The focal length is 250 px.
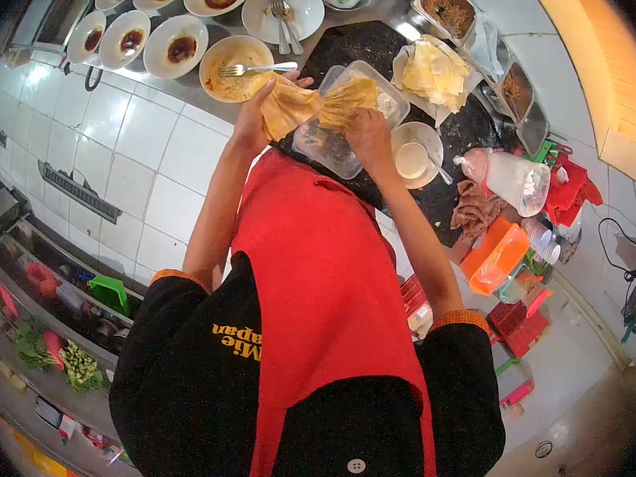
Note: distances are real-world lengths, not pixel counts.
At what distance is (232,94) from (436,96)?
46.6 centimetres

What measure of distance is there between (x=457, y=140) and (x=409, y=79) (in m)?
0.24

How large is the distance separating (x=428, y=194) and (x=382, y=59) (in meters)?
0.40

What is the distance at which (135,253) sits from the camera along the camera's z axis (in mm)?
1533

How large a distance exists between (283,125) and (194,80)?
0.27 meters

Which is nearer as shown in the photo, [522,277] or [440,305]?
[440,305]

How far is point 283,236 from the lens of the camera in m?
0.29

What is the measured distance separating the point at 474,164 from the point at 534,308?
0.87 meters

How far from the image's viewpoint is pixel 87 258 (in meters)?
1.42

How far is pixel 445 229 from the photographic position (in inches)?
28.96

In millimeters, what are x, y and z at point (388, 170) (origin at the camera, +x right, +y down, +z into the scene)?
(138, -134, 454)

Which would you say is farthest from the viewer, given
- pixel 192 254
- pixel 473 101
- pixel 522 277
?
pixel 522 277

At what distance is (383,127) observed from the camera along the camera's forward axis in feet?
1.45

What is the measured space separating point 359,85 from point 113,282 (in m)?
1.86

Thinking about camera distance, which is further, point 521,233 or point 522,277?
point 522,277

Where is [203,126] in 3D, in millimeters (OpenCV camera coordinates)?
(-664, -656, 1214)

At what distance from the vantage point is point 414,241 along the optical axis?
42.0cm

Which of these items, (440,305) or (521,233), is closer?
(440,305)

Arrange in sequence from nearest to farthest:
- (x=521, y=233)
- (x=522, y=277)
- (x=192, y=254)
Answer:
(x=192, y=254), (x=521, y=233), (x=522, y=277)

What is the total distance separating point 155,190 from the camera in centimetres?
134.4

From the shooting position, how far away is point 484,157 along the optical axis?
59.0 centimetres

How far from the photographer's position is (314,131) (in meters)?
0.53

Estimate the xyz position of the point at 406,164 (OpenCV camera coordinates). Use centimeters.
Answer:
(23.5, -19.6, 60.1)
